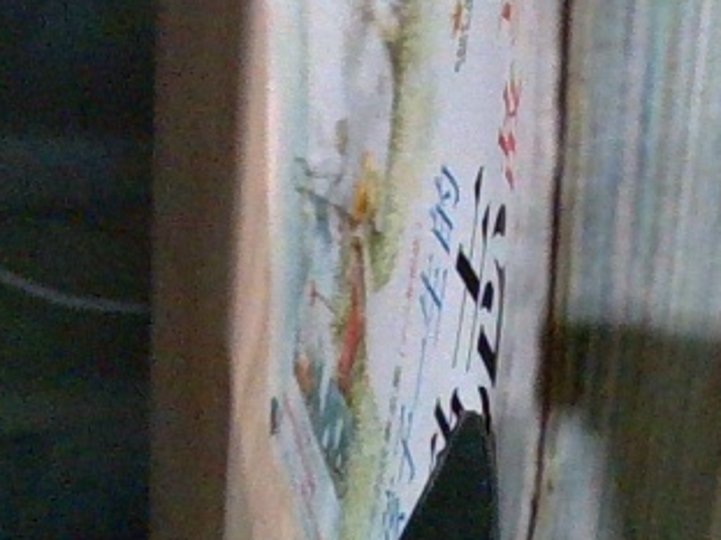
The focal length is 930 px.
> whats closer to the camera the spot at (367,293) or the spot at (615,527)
spot at (615,527)
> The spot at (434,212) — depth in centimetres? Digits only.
14.6
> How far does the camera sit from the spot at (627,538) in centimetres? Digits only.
6.3
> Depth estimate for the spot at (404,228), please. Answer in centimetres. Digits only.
15.9
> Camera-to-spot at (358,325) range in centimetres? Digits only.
18.5
